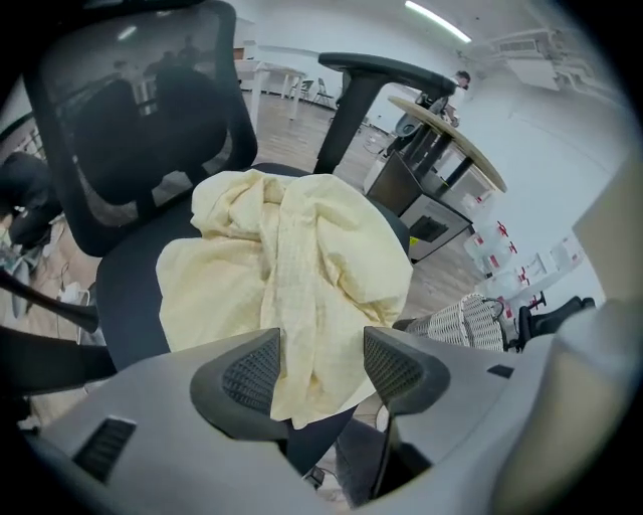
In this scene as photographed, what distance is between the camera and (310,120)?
8.042 ft

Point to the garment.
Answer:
[302, 273]

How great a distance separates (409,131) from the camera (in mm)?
1646

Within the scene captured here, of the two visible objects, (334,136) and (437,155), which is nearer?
(334,136)

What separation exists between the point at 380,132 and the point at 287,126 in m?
3.40

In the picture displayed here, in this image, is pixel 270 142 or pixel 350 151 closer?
pixel 270 142

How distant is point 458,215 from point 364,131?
147.31 inches

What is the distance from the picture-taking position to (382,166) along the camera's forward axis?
1169 millimetres

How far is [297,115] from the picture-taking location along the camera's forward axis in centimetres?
247.3

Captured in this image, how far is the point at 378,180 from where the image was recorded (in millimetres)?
884

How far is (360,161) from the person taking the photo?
6.094ft

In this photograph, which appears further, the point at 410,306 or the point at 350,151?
the point at 350,151

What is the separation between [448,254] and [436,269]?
0.42 m

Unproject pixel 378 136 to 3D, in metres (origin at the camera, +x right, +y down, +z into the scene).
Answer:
(1.464, -3.006, 3.212)

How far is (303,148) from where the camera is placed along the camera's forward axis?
159.6 cm

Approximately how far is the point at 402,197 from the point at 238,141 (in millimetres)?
686

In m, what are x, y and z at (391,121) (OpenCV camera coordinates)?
(2.223, -4.192, 3.666)

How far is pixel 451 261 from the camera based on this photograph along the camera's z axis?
1.32 meters
